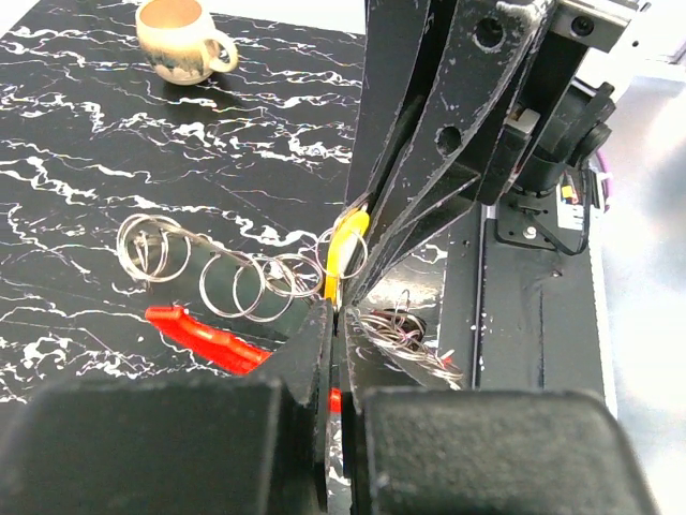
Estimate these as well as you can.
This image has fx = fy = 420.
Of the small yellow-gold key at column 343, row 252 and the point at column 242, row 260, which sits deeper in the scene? I think the point at column 242, row 260.
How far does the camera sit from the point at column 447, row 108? 0.129 m.
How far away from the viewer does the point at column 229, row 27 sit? Close to 0.663 m.
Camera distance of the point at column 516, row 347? Somewhere near 0.416 m.
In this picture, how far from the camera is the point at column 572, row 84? 0.383 m.
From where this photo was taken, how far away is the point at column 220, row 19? Depth: 0.674 m.
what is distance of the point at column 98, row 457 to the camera It's roughly 0.040 m from the lens.
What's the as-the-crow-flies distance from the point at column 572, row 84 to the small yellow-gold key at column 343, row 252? Somewhere around 0.356 m.
